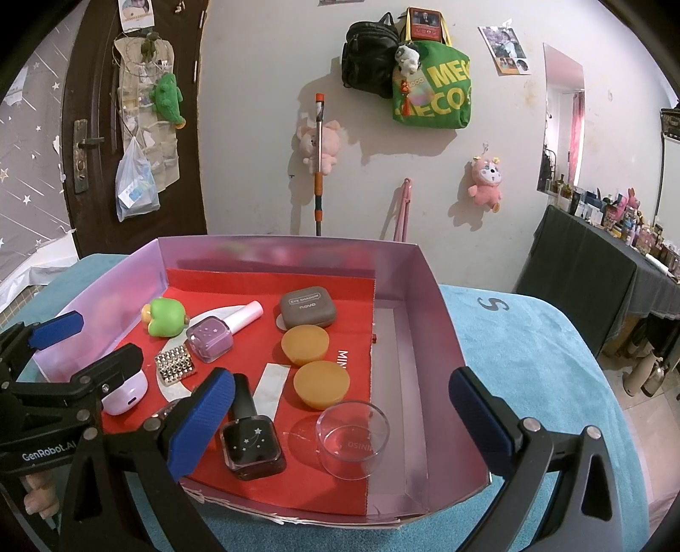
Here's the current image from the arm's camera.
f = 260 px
| the surface at (352, 142) or the surface at (505, 253) farther away | the surface at (505, 253) |
| distance between the surface at (505, 253) and the surface at (380, 380) | 52 inches |
| distant one of the surface at (190, 140), the surface at (231, 395) | the surface at (190, 140) |
| the surface at (392, 281) camera distance | 10 inches |
| which farther the surface at (380, 380) or the surface at (353, 499) | the surface at (380, 380) |
